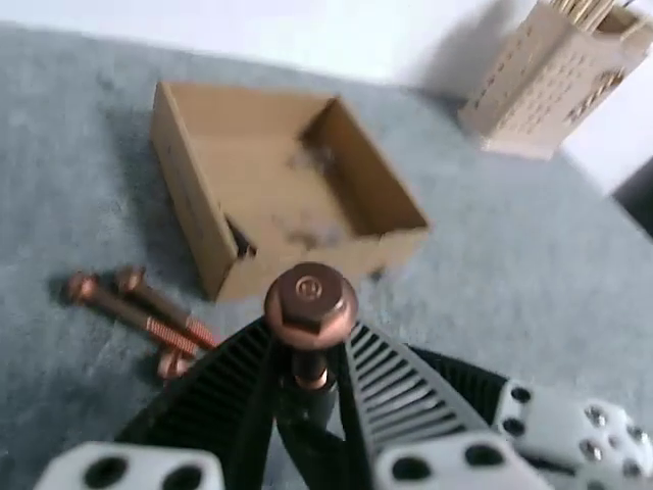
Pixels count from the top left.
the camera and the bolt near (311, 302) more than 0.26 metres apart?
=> no
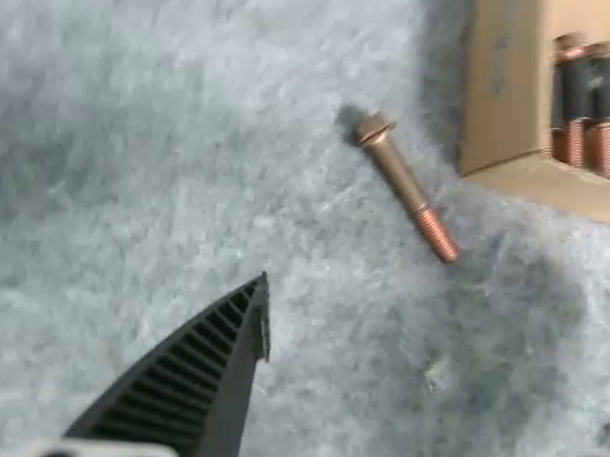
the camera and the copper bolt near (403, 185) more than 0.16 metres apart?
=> yes
